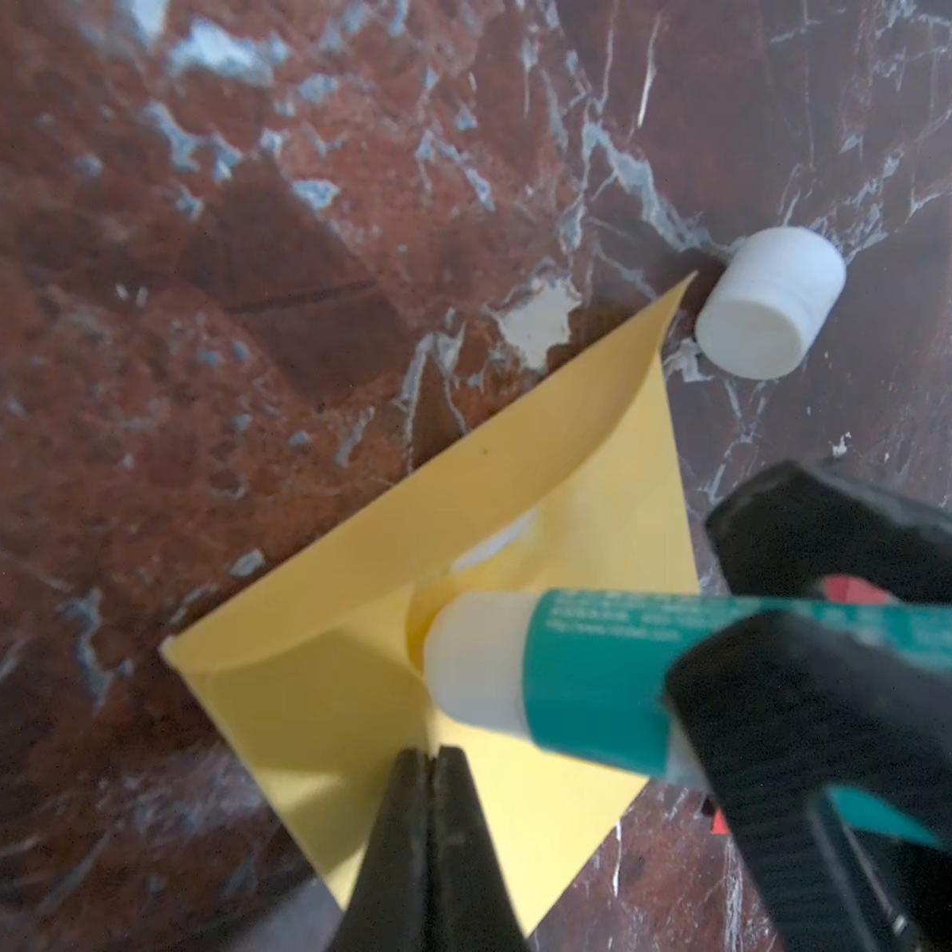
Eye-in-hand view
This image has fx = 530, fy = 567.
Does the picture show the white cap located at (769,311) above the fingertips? Yes.
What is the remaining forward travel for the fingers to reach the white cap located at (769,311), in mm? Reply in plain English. Along the gripper's pointing direction, the white cap located at (769,311) lies ahead of the fingertips by 53 mm.
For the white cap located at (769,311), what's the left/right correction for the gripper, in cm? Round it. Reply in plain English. In the left-right direction, the white cap located at (769,311) is displaced from the claw by 7 cm right.
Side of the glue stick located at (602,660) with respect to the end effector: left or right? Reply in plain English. From the hand's current position, the glue stick located at (602,660) is to the right.
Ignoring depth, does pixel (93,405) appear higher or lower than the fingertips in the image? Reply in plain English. Pixel (93,405) is higher in the image.
